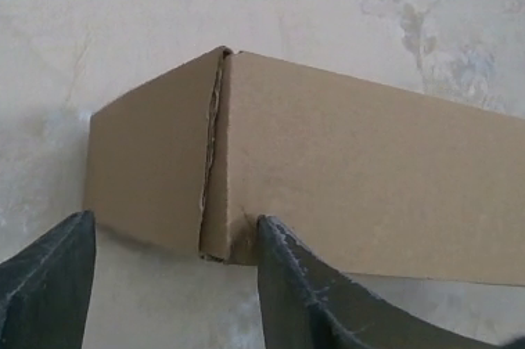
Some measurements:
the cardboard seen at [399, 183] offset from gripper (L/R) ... 8cm to the right.
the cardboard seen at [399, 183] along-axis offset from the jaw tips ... 3cm.
